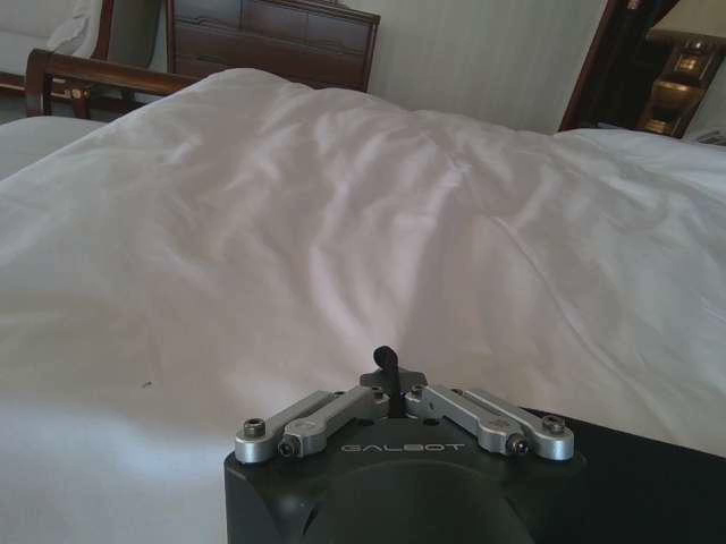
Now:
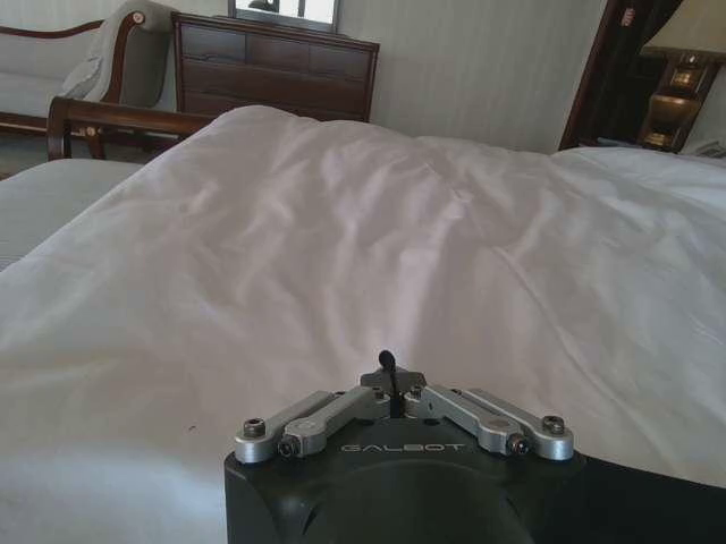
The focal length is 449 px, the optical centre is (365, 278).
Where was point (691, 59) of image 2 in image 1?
[697, 45]
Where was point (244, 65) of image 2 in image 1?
[239, 31]
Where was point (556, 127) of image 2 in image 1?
[556, 110]
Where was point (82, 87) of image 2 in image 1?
[67, 46]
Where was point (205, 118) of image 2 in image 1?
[195, 79]
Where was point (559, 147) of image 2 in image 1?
[560, 129]
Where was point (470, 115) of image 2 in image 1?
[469, 95]
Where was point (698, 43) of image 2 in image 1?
[706, 28]
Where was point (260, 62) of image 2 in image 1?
[255, 30]
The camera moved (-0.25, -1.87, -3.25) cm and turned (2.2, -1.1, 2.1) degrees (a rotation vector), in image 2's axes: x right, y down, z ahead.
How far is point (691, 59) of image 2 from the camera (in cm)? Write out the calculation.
Same point in image 1: (697, 45)
Lens distortion: small
Without the rotation = (697, 45) rotated by (-2.2, 1.1, -2.1) degrees = (695, 51)
Parallax in y = 51 − 59 = -8 px, too small to triangulate
Depth by eye ≈ 202.5 cm
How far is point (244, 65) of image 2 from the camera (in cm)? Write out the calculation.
Same point in image 1: (239, 31)
Lens distortion: small
Without the rotation = (239, 31) rotated by (-2.2, 1.1, -2.1) degrees = (242, 59)
Parallax in y = 59 − 65 = -6 px, too small to triangulate
Depth by eye ≈ 255.2 cm
